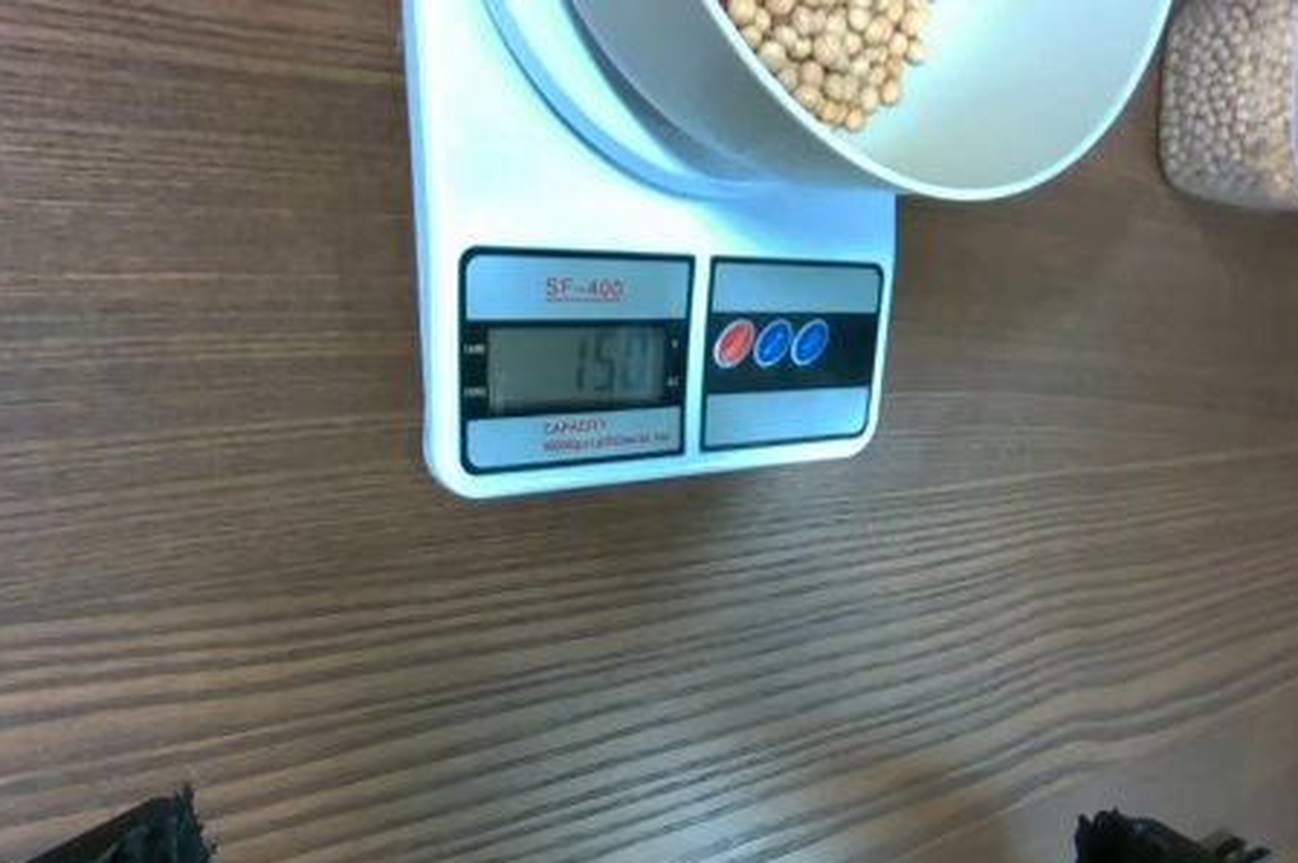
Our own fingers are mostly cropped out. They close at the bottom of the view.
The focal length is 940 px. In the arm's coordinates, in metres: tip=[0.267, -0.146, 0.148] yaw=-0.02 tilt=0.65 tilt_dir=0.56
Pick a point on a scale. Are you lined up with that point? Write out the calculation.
Scale: pixel (653, 288)
Spot straight below the gripper: (309, 589)
Error right in the picture ~ 0.085 m
Error up in the picture ~ 0.078 m
Picture right, in the arm's axes = (cos(yaw), sin(yaw)) = (cos(-0.02), sin(-0.02)) = (1.000, -0.020)
Picture up, in the arm's axes = (-sin(yaw), cos(yaw)) = (0.020, 1.000)
Move = error right * picture right + error up * picture up = 0.085 * (1.000, -0.020) + 0.078 * (0.020, 1.000) = (0.087, 0.076) m
Target = tip + move = (0.267, -0.146) + (0.087, 0.076) = (0.354, -0.070) m
Distance to move = sqrt(0.087**2 + 0.076**2) = 0.116 m
Lined up (within 0.02 m)? 0.116 >= 0.02, so no
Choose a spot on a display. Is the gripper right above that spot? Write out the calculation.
Display: pixel (563, 366)
Spot straight below the gripper: (309, 589)
Error right in the picture ~ 0.060 m
Error up in the picture ~ 0.056 m
Picture right, in the arm's axes = (cos(yaw), sin(yaw)) = (cos(-0.02), sin(-0.02)) = (1.000, -0.020)
Picture up, in the arm's axes = (-sin(yaw), cos(yaw)) = (0.020, 1.000)
Move = error right * picture right + error up * picture up = 0.060 * (1.000, -0.020) + 0.056 * (0.020, 1.000) = (0.061, 0.055) m
Target = tip + move = (0.267, -0.146) + (0.061, 0.055) = (0.328, -0.091) m
Distance to move = sqrt(0.061**2 + 0.055**2) = 0.082 m
Lined up (within 0.02 m)? 0.082 >= 0.02, so no
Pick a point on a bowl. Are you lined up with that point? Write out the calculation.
Bowl: pixel (1021, 88)
Spot straight below the gripper: (309, 589)
Error right in the picture ~ 0.157 m
Error up in the picture ~ 0.127 m
Picture right, in the arm's axes = (cos(yaw), sin(yaw)) = (cos(-0.02), sin(-0.02)) = (1.000, -0.020)
Picture up, in the arm's axes = (-sin(yaw), cos(yaw)) = (0.020, 1.000)
Move = error right * picture right + error up * picture up = 0.157 * (1.000, -0.020) + 0.127 * (0.020, 1.000) = (0.160, 0.124) m
Target = tip + move = (0.267, -0.146) + (0.160, 0.124) = (0.427, -0.022) m
Distance to move = sqrt(0.160**2 + 0.124**2) = 0.202 m
Lined up (within 0.02 m)? 0.202 >= 0.02, so no
